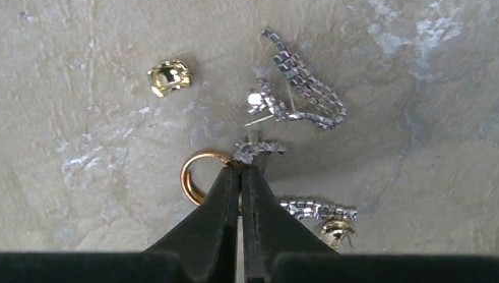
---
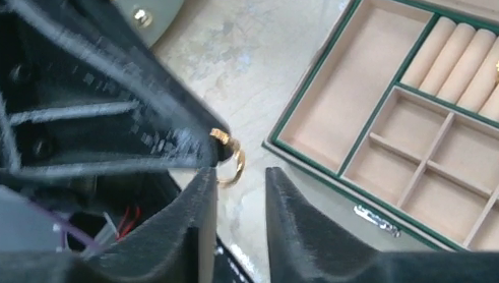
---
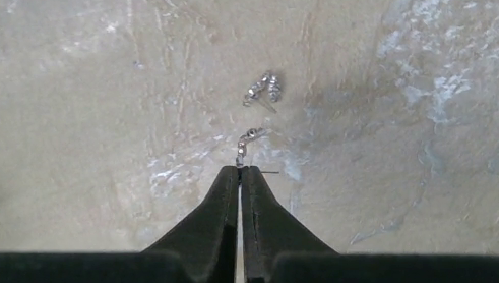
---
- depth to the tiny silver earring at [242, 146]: 18.3 cm.
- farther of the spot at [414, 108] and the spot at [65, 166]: The spot at [65, 166].
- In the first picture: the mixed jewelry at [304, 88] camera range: 13.6 cm.
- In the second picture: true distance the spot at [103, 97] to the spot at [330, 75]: 26.0 cm.
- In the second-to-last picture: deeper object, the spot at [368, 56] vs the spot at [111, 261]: The spot at [368, 56].
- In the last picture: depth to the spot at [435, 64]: 16.1 cm.
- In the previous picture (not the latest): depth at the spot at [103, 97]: 15.8 cm.
